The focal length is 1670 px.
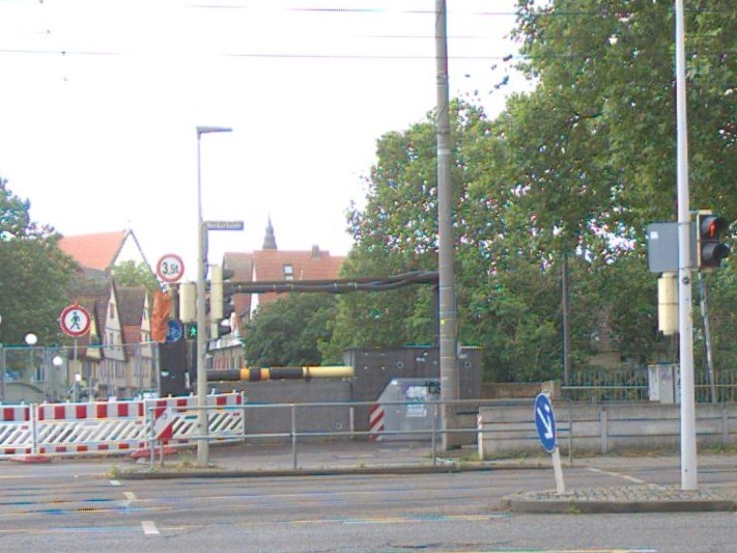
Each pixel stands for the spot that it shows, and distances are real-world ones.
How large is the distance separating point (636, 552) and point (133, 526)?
19.3 feet

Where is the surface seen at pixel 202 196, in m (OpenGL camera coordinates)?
(-2.60, 1.20, -27.15)

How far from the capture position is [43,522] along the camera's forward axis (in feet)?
58.5

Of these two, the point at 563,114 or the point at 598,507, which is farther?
the point at 563,114

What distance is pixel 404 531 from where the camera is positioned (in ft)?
50.4

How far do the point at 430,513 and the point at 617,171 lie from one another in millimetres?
18105

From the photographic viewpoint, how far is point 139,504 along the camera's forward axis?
19602 mm

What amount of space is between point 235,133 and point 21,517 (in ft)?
31.6

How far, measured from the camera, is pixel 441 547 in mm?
13979

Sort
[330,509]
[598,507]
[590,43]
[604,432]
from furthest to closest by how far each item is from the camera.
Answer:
[590,43], [604,432], [330,509], [598,507]

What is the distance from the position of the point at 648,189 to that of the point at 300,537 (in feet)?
78.0

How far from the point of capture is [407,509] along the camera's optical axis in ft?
58.0

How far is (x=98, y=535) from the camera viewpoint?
15917 millimetres

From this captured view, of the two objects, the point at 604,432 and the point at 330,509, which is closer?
the point at 330,509

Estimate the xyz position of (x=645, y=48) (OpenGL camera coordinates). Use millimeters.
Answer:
(5178, 4072, -31186)

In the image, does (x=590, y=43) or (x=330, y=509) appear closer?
(x=330, y=509)

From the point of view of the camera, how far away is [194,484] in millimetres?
23286

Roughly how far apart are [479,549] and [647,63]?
18.5 meters

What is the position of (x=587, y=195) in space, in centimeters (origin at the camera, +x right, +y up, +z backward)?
(459, 164, -3501)

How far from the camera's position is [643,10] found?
110 feet

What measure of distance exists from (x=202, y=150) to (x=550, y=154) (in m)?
9.98

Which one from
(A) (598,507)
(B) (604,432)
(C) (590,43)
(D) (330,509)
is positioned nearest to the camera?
(A) (598,507)

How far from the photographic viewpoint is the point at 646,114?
30588mm
